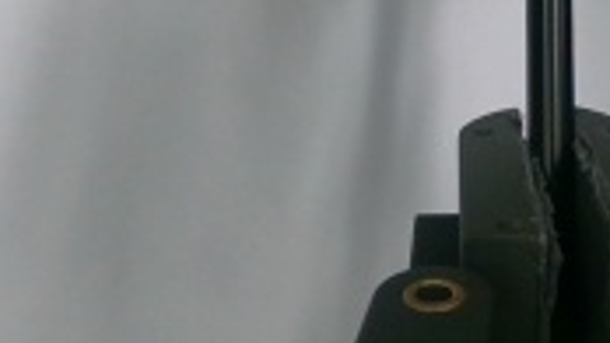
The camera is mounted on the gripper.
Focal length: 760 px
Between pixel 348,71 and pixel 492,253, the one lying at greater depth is pixel 348,71.
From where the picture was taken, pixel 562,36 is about 0.10m away.
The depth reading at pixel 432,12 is 0.18m.
